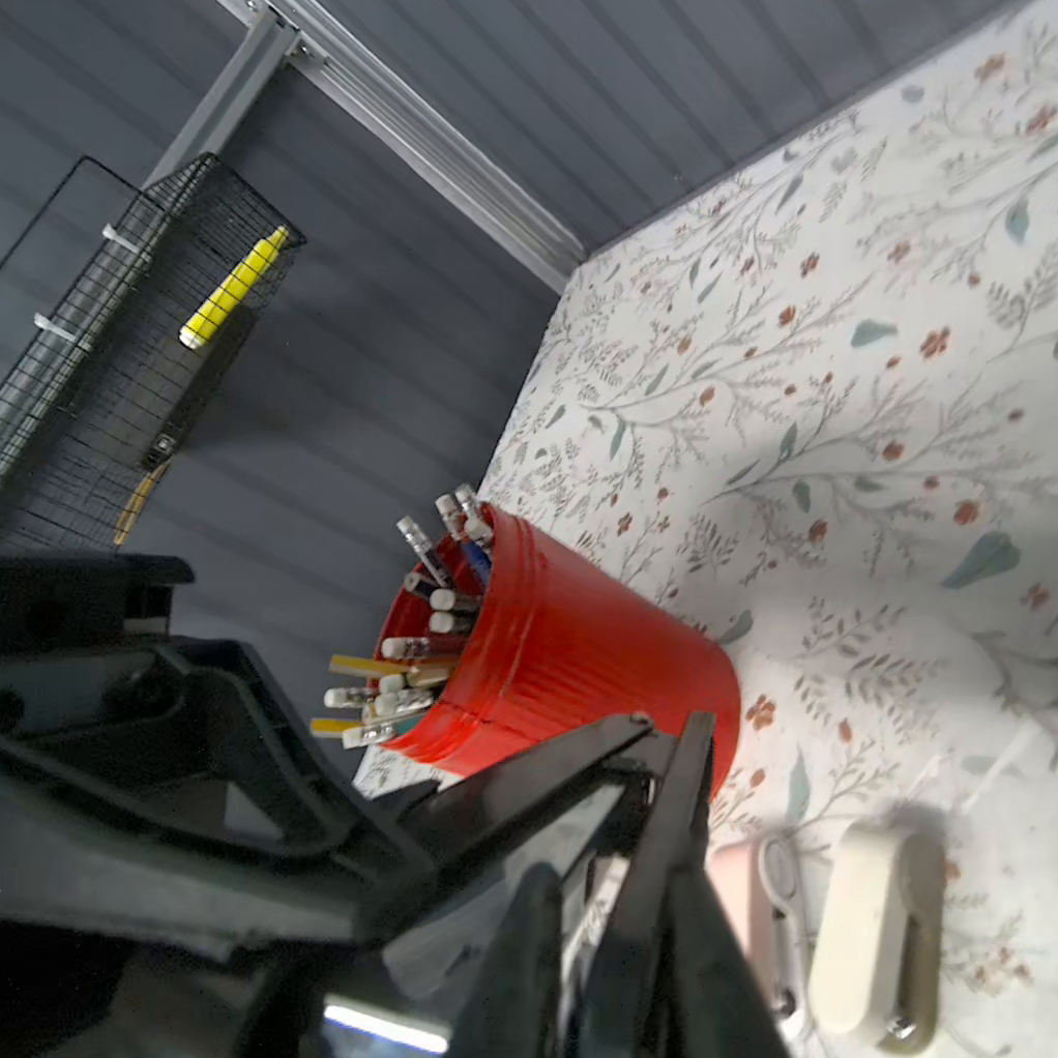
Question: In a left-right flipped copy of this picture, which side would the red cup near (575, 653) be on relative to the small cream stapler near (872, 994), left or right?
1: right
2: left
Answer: 1

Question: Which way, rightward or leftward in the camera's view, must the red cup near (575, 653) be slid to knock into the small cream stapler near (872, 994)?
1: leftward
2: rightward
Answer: 2

